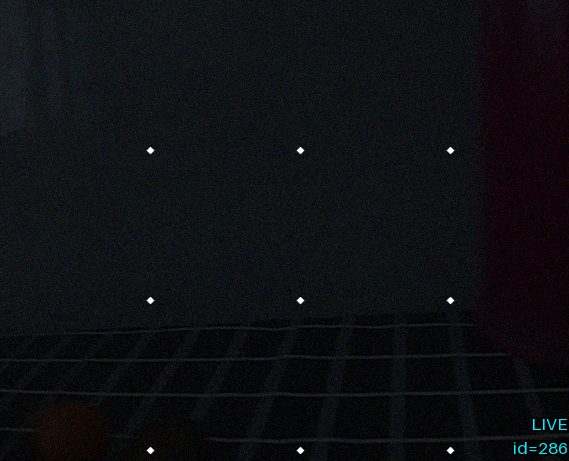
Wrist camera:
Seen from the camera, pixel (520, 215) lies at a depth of 35 cm.
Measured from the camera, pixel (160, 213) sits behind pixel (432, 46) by 7 cm.
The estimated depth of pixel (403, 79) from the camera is 43 cm.
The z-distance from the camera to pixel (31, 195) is 51 cm.
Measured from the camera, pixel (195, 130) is 47 cm away.
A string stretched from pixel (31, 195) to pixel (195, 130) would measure 17 cm.
